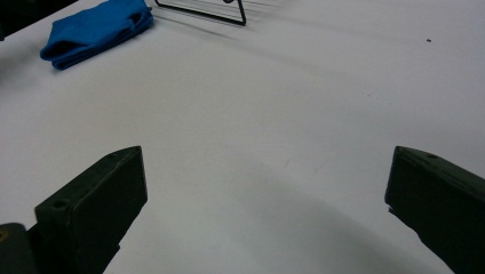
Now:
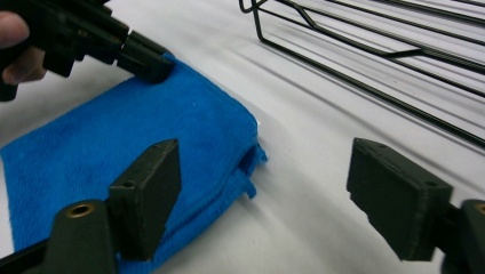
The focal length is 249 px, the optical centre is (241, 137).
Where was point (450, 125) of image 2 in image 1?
[225, 18]
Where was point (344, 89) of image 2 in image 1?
[189, 15]
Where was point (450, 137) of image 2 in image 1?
[224, 23]
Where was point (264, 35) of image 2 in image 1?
[161, 2]
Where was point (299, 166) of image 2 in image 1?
[156, 45]
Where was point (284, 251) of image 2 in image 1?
[139, 70]
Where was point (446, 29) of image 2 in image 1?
out of view
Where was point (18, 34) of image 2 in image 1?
out of view
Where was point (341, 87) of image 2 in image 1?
[188, 15]
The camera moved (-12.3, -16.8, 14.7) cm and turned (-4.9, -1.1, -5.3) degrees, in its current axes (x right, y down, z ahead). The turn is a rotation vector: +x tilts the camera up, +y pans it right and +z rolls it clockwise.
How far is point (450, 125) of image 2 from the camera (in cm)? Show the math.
Same point in image 1: (225, 18)
Lens distortion: small
Corrected for the turn = (225, 18) rotated by (4.9, 1.1, 5.3) degrees = (242, -10)
Shift in x = 242 - 450 = -208 px
Pixels from centre = 242 - 241 = 1 px
Depth = (focal length * move right - pixels from centre * move ahead) / shift = (249 * (-12.3) - 1 * 14.7) / (-208) = (-3062.7 - 14.7) / (-208) = -3077.4 / (-208) = 14.8 cm
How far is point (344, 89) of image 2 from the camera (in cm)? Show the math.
Same point in image 1: (189, 15)
Lens distortion: small
Corrected for the turn = (189, 15) rotated by (4.9, 1.1, 5.3) degrees = (205, -16)
Shift in x = 205 - 344 = -139 px
Pixels from centre = 205 - 241 = -36 px
Depth = (focal length * move right - pixels from centre * move ahead) / shift = (249 * (-12.3) - (-36) * 14.7) / (-139) = (-3062.7 - (-529.2)) / (-139) = -2533.5 / (-139) = 18.2 cm
